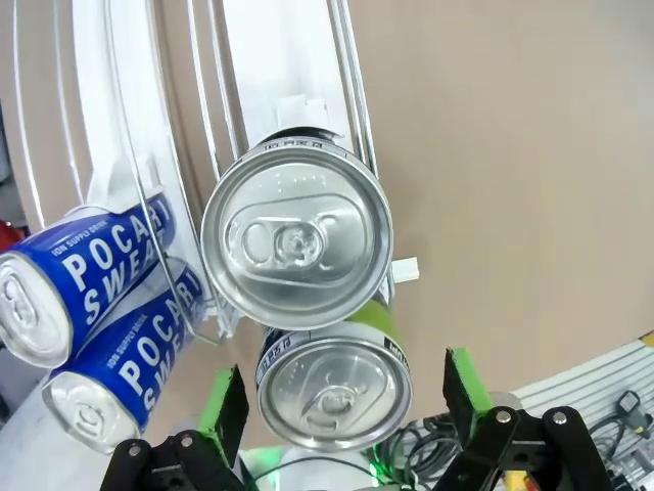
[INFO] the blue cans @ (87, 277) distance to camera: 12.9cm.
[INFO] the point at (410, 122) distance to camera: 22.9cm.
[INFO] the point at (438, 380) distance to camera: 30.6cm.
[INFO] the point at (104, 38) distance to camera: 18.9cm.
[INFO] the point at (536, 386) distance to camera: 50.0cm.
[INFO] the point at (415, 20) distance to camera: 20.4cm.
